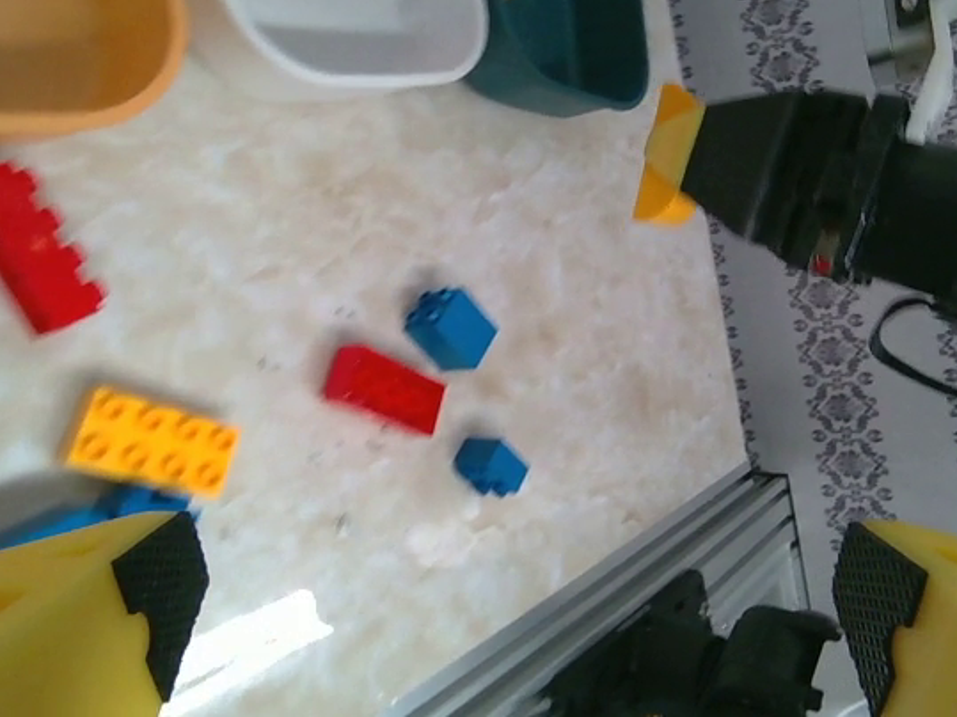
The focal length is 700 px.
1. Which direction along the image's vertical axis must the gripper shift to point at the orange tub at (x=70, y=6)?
up
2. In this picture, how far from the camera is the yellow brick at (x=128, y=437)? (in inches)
11.2
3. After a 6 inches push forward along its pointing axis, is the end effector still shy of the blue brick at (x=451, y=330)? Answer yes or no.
Yes
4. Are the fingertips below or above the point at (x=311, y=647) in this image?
Above
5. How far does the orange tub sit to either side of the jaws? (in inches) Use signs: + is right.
-7.7
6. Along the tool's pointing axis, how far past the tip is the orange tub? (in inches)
10.0
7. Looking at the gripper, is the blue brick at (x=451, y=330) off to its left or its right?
left
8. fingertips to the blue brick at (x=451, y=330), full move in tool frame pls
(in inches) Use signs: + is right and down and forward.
-1.5, 4.8, 11.1
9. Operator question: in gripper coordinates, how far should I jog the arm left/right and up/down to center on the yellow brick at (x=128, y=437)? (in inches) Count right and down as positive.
-6.3, 4.1
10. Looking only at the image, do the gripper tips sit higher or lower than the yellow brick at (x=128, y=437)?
Lower
